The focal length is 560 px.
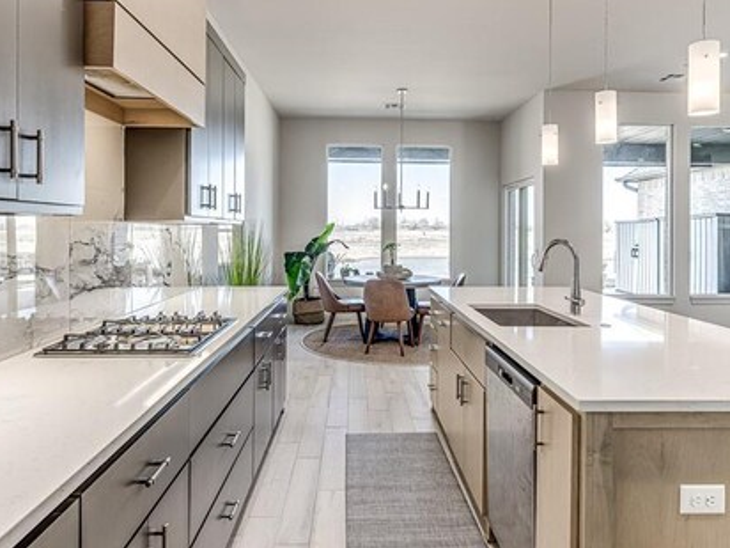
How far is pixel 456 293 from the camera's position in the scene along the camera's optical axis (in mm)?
3703

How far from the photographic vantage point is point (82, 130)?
1.59m

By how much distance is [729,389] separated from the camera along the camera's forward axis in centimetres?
150

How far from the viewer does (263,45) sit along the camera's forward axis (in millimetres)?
4751

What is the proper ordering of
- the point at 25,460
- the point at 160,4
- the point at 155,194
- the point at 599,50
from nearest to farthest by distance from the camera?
the point at 25,460 < the point at 160,4 < the point at 155,194 < the point at 599,50

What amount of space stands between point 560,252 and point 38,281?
5.60 meters

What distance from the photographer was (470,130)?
26.9ft

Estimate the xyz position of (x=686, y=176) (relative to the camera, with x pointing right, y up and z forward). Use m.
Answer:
(3.74, 1.14, 6.37)

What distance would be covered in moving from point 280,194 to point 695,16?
18.3ft

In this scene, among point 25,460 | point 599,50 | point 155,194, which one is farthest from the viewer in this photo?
point 599,50

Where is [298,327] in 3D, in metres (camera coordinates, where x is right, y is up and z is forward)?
(-0.90, -0.71, 7.74)

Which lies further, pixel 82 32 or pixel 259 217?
pixel 259 217

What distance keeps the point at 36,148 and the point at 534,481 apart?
1.69 metres

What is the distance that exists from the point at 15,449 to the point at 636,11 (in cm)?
450

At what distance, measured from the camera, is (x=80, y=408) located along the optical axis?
1.36 metres

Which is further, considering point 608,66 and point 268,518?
point 608,66

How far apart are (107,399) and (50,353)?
60cm

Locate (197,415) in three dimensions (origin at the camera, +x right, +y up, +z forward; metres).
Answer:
(-0.52, -0.44, 1.80)

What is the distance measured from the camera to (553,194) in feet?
20.7

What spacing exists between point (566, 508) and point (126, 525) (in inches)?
42.7

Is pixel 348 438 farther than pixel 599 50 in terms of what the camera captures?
No

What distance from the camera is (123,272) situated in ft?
9.19

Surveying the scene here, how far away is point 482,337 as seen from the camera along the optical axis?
8.22 ft
